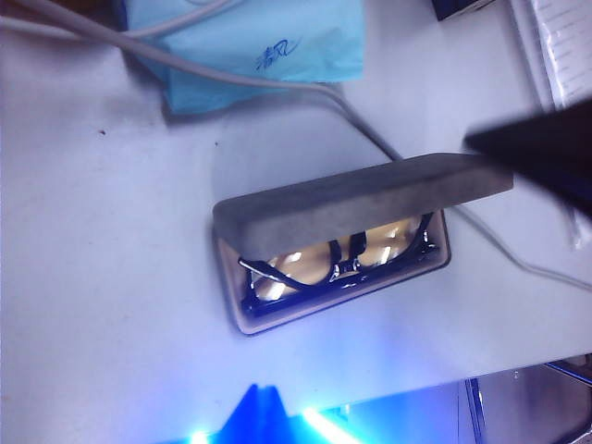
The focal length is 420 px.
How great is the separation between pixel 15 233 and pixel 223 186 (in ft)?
0.350

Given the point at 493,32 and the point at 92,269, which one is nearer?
the point at 92,269

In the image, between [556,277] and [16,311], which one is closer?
[16,311]

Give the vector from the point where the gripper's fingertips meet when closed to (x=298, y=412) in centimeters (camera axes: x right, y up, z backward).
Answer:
(0.6, -8.3, -17.5)

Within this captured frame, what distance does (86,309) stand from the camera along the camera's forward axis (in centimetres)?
22.2

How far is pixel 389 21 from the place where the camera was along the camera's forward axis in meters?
0.292

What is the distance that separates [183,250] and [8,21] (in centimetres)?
14.3

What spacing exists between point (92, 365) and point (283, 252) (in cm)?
12.9

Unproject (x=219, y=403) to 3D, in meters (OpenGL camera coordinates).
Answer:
(-0.050, -0.107, -0.249)

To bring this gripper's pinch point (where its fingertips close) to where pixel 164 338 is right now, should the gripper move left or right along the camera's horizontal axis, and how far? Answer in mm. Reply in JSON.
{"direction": "left", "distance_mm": 69}

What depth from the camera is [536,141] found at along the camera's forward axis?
15.9 centimetres

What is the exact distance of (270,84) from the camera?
0.752 feet

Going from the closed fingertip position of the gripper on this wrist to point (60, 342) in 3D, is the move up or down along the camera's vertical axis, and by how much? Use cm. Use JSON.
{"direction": "down", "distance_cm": 2.4}

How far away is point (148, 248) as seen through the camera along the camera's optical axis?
233 millimetres

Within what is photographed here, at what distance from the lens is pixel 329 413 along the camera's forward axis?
280 millimetres

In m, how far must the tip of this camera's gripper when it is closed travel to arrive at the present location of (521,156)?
0.131

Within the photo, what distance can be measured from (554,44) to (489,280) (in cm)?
19.9

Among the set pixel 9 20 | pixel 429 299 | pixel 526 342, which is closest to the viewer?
pixel 9 20

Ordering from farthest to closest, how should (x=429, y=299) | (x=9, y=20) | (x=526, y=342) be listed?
1. (x=526, y=342)
2. (x=429, y=299)
3. (x=9, y=20)

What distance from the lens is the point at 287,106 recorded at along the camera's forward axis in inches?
10.36

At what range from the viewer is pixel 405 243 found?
289 mm

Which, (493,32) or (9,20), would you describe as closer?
(9,20)

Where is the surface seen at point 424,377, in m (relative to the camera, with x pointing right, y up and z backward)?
(0.087, -0.113, -0.307)

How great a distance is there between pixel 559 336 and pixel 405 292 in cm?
16.7

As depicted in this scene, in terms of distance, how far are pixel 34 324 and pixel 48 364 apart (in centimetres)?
2.2

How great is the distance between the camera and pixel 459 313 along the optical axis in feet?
1.049

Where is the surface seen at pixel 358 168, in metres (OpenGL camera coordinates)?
(0.037, 0.037, -0.284)
